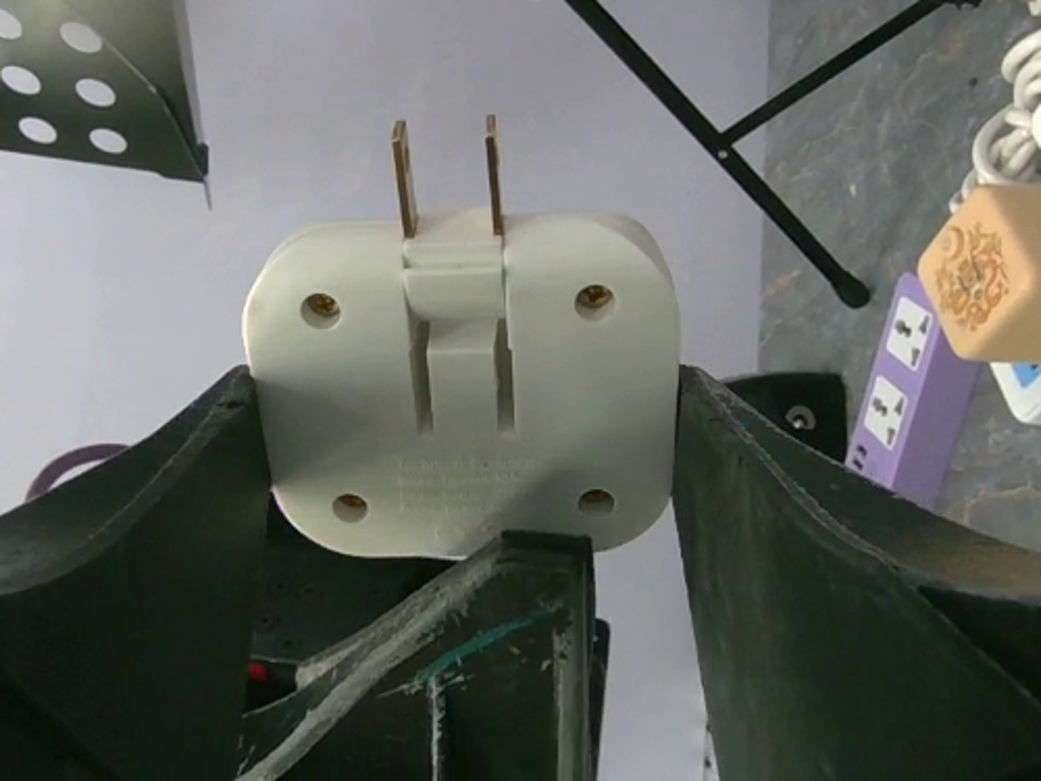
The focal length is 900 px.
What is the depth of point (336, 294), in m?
0.13
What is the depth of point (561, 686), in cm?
13.9
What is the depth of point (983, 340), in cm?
35.6
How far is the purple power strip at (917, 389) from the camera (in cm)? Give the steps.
Physical size ≈ 5.4 cm
Edges: (870, 375), (967, 405)
Apparent size = √((967 - 870)² + (405 - 375)²) = 102 px
Depth = focal length × physical size / apparent size = 900 × 5.4 / 102 = 47.6 cm
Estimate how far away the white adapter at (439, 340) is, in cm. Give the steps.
Physical size ≈ 6.3 cm
Edges: (247, 351), (677, 327)
Apparent size = √((677 - 247)² + (351 - 327)²) = 431 px
Depth = focal length × physical size / apparent size = 900 × 6.3 / 431 = 13.2 cm
